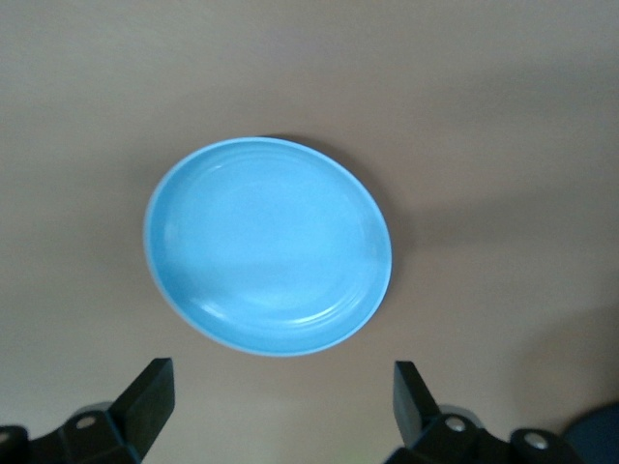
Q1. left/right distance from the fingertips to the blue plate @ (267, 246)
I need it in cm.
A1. Left 2.5 cm.

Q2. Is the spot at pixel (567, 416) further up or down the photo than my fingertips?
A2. Down.

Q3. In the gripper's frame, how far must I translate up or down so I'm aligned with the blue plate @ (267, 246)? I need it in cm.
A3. Up 3.1 cm.

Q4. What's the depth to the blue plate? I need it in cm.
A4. 31.8 cm.

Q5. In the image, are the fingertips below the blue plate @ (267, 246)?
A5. Yes.

